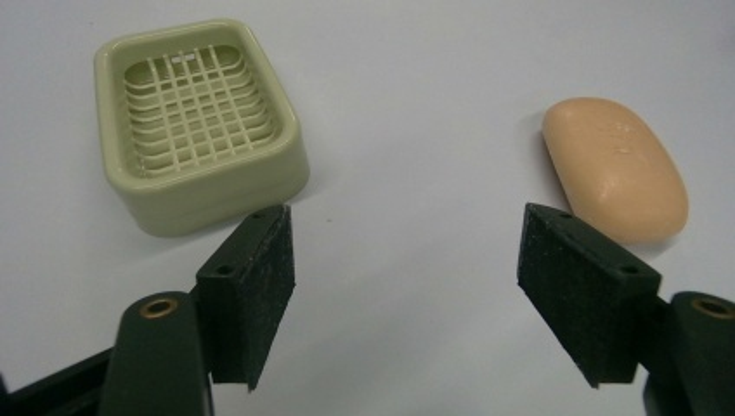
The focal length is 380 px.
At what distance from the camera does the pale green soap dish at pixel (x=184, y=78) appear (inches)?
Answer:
8.5 inches.
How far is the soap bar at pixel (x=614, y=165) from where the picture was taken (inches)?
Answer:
6.9 inches.
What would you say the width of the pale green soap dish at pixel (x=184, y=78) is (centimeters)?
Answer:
8.3 centimeters.
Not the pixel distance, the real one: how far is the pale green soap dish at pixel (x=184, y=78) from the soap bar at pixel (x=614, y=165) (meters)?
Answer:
0.233 meters.
